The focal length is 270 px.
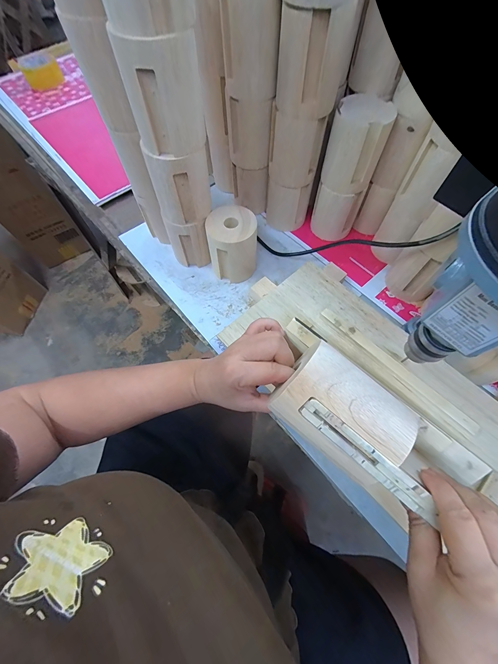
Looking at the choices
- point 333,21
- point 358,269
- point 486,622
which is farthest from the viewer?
point 358,269

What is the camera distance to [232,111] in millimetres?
418

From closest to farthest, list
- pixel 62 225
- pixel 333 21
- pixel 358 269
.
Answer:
1. pixel 333 21
2. pixel 358 269
3. pixel 62 225

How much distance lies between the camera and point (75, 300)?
4.284 feet

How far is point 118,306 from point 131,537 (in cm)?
127.2

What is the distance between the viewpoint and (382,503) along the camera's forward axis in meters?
0.314

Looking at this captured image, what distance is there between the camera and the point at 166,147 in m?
0.325

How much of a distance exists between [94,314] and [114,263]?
0.305 meters

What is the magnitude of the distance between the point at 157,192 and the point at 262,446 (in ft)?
2.834

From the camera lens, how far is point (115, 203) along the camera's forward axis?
0.597 metres

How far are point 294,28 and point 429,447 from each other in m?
0.469

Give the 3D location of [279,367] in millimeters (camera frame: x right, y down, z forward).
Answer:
(28, 32, 243)

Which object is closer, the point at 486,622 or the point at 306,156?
the point at 486,622

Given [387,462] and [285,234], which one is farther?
[285,234]

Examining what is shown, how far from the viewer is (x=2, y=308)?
114.5cm

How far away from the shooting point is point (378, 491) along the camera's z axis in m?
0.322

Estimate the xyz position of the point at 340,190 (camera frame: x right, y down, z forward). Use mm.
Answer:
(149, -230, 437)

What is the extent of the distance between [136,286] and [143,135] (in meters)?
1.077

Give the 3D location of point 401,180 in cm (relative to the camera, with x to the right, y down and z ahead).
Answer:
(23.8, -23.7, 42.3)

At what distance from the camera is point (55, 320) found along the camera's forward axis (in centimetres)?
126.1

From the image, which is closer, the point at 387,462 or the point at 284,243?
the point at 387,462

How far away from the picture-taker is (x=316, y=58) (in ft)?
1.023

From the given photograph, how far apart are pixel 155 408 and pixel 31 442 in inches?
4.19
